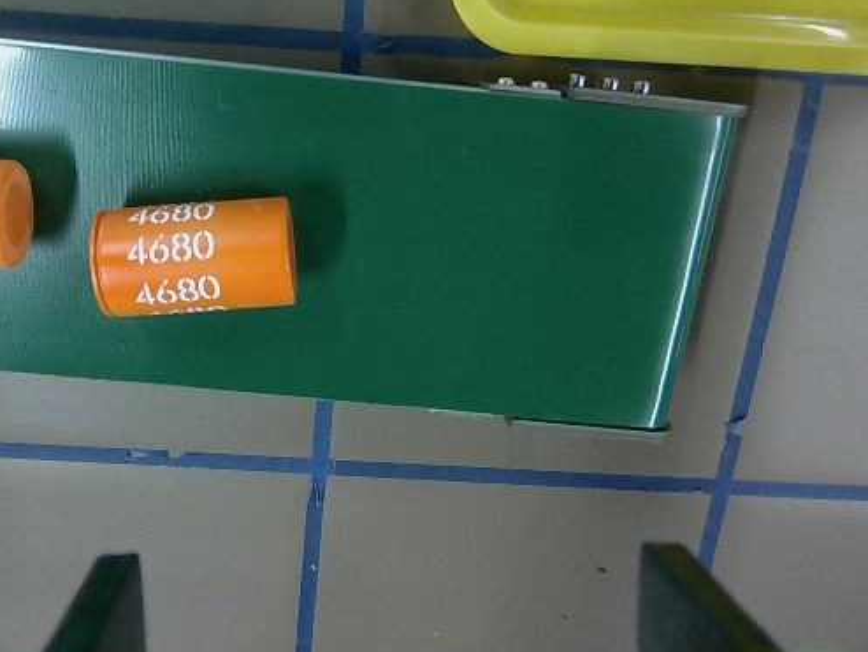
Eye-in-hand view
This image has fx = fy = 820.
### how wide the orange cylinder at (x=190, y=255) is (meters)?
Around 0.045 meters across.

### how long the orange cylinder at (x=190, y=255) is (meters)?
Maybe 0.083 meters.

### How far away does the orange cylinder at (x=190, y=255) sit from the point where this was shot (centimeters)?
33.5 centimeters or so.

